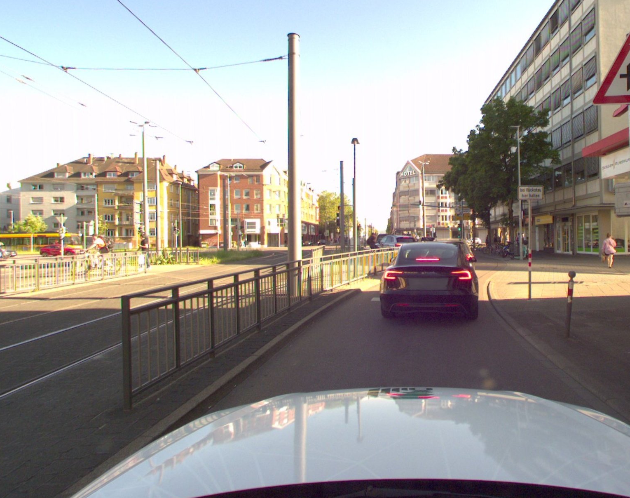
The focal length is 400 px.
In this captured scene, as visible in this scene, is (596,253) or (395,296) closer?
(395,296)

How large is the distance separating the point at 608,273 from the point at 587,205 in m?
8.69

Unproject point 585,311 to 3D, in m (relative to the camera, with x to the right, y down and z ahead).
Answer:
(5.28, 1.21, 6.93)

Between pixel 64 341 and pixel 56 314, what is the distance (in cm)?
301

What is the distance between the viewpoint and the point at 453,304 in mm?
6594

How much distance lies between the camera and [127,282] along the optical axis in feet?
50.8

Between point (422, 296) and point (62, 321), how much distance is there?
6457mm

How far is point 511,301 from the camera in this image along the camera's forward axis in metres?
8.35

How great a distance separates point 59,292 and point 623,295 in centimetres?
1507

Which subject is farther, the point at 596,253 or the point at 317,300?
the point at 596,253

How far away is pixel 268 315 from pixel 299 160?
4691mm

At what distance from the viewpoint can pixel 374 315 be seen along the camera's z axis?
309 inches

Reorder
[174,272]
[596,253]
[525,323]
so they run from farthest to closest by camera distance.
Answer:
[596,253]
[174,272]
[525,323]

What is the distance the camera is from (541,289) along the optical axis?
33.1ft

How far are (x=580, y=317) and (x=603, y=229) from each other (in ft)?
67.6

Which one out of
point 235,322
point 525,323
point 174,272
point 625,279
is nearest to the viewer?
point 235,322

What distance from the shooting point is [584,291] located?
367 inches

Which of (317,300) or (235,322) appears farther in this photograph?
(317,300)

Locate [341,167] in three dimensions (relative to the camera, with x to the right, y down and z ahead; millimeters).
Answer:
(1980, -5312, 26270)

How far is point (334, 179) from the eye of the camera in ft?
99.5

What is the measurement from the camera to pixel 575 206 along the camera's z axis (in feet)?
83.7

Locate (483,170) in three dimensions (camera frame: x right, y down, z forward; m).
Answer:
(11.89, -5.42, 26.15)

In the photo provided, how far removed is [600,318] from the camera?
6.20 metres
